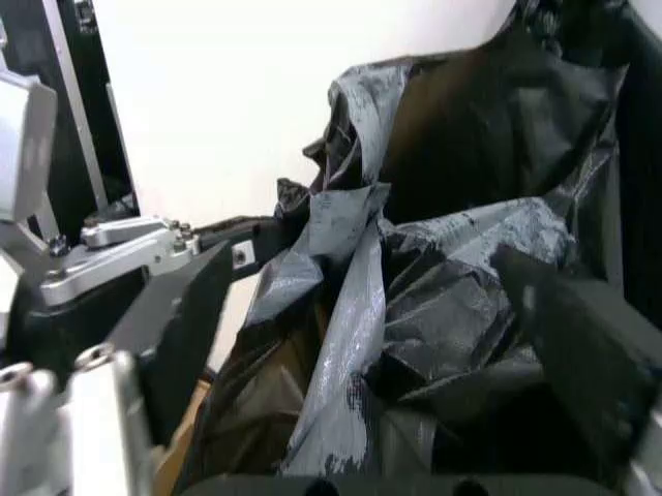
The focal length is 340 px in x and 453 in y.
how far away is pixel (273, 276) from the camera in this shot
A rough figure will do. Write numbers in words.
One hundred seventy-seven millimetres.

Depth reading at pixel (157, 230)? A rough figure will do. Write numbers in words.
One hundred fifty millimetres.

Please verify whether the lens is less than 90 millimetres from pixel (644, 34). Return a boolean.
False

Can you tell how far pixel (625, 38) is from the camera? A rough figure will do. Write numbers in words.
Two hundred two millimetres.

Estimate the distance from the camera to pixel (122, 236). A rough figure will do. Write numbers in words.
One hundred fifty-two millimetres.

depth of pixel (226, 336)
A rough figure will do. Write numbers in words.
Six hundred seventy-six millimetres.

